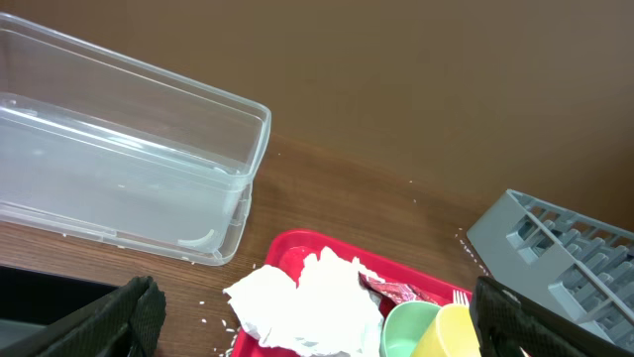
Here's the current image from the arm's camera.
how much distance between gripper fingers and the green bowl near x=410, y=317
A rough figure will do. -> My estimate: 24 cm.
